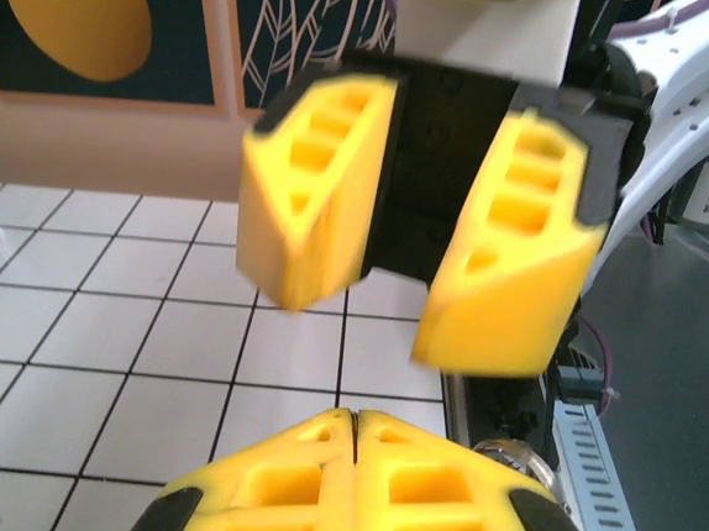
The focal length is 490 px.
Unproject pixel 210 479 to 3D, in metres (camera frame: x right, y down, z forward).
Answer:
(-0.020, 0.029, 0.067)

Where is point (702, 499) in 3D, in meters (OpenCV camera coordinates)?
(0.283, 0.191, 0.404)

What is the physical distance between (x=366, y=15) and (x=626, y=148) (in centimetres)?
51.7

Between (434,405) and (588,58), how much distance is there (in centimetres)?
32.7

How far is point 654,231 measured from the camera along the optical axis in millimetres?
662

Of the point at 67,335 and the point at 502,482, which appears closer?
the point at 502,482

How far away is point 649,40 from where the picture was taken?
28.8cm

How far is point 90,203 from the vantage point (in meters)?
0.66

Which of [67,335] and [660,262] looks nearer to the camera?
[67,335]

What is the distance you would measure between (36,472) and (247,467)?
0.42 metres

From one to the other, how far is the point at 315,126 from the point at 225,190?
0.66m

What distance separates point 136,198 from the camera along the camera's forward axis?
674 mm

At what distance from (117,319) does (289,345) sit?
7.28 inches

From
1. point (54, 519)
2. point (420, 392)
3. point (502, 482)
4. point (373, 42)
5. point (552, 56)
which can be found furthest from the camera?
point (373, 42)

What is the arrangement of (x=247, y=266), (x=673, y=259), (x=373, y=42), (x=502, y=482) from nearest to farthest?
(x=502, y=482) < (x=247, y=266) < (x=373, y=42) < (x=673, y=259)

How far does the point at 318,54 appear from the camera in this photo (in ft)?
2.00

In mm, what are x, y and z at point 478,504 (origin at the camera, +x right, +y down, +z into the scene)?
(16, 30, 62)

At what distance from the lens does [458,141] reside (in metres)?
0.14

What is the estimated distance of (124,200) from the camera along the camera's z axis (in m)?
0.67

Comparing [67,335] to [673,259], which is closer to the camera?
[67,335]

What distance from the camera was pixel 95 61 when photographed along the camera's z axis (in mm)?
632

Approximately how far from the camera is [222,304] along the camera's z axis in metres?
0.53

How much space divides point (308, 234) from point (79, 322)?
0.50 meters
